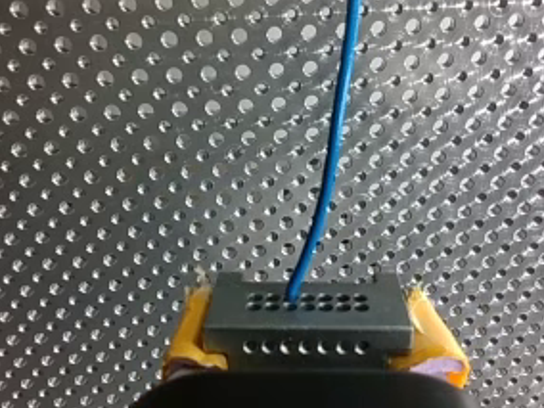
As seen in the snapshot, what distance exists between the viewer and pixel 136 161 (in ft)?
1.215

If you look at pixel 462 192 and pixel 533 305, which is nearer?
pixel 462 192

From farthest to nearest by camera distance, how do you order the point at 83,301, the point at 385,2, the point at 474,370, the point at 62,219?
the point at 474,370 > the point at 83,301 > the point at 62,219 > the point at 385,2

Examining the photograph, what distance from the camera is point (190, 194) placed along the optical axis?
376 mm

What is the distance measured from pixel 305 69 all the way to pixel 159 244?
5.91 inches

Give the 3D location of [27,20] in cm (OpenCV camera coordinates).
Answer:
(-13.5, -10.2, 33.3)

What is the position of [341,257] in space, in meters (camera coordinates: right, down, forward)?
(0.049, 0.037, 0.397)

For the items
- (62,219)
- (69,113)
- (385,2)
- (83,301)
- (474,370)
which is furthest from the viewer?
(474,370)

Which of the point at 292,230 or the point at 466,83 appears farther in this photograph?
the point at 292,230

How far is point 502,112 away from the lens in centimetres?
35.6

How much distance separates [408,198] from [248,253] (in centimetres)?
11.5

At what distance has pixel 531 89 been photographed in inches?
13.77

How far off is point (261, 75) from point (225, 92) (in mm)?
25

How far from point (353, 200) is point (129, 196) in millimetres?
145

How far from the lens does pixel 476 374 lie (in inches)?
17.33

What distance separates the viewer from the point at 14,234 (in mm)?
390

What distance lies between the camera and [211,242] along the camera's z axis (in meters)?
0.391

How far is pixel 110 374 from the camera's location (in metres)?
0.435

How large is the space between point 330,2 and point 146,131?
133 mm

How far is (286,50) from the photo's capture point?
340mm

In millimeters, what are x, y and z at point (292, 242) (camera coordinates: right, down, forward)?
(14, 26, 391)

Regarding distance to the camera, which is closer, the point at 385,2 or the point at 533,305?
the point at 385,2

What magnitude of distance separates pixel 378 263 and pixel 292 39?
0.533ft
